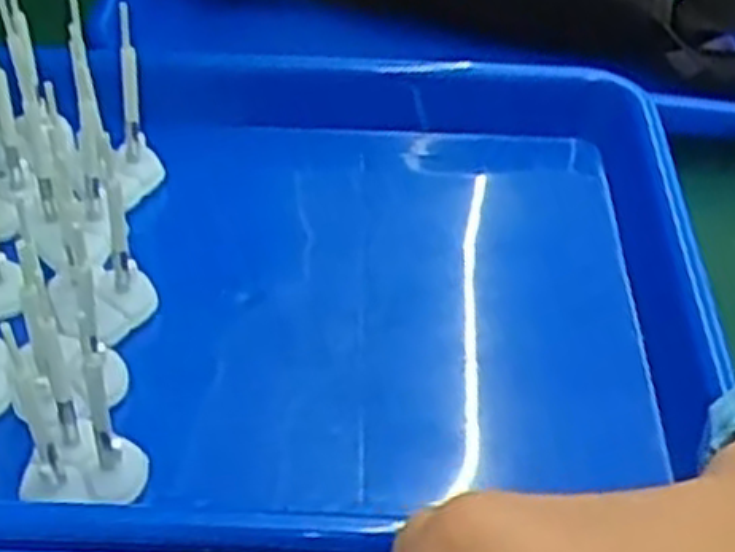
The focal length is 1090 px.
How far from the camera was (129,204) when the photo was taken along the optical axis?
447 millimetres

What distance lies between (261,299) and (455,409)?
8.7 centimetres

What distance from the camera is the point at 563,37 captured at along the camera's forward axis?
545 mm

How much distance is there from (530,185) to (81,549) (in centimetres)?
25.8

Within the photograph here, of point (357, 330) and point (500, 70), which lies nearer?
point (357, 330)

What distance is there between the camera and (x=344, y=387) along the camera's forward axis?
0.380 m

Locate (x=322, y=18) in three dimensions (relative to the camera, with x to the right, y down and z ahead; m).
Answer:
(-0.024, -0.133, 0.590)

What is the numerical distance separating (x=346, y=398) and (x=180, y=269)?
92 millimetres

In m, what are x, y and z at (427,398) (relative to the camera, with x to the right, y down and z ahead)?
(0.021, 0.043, 0.384)

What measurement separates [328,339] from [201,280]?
57mm

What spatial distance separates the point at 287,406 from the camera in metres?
0.376

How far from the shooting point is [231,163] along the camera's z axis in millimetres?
489

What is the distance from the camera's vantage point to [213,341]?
399mm

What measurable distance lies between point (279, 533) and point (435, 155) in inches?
9.15

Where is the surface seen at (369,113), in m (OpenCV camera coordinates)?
(0.001, -0.070, 0.492)

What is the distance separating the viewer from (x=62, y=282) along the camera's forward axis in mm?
400

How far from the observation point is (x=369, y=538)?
0.308 meters

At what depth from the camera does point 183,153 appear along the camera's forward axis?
48.0 centimetres

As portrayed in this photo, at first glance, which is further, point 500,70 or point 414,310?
point 500,70

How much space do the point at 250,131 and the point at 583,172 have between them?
0.486 feet
